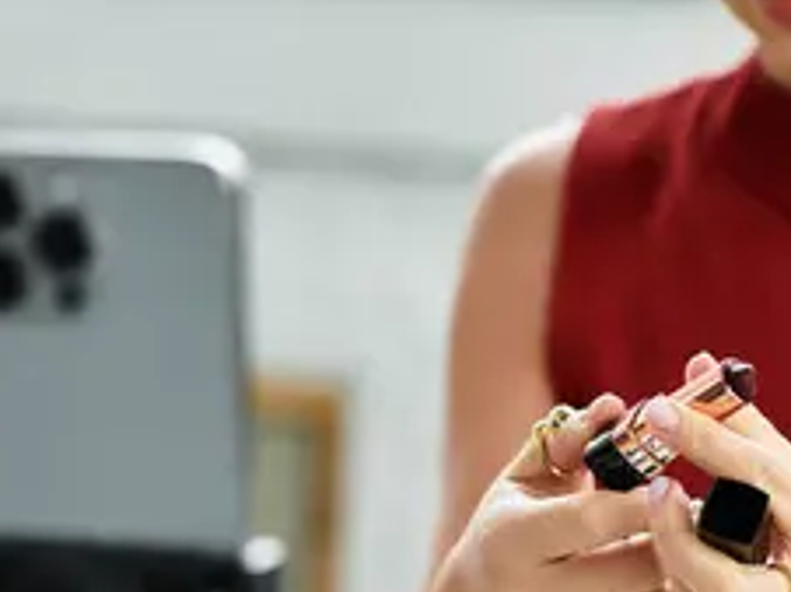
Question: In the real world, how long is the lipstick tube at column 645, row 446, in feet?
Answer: 0.2

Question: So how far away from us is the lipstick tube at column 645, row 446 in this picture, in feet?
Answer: 5.8

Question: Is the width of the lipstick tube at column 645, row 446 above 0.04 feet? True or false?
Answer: True.

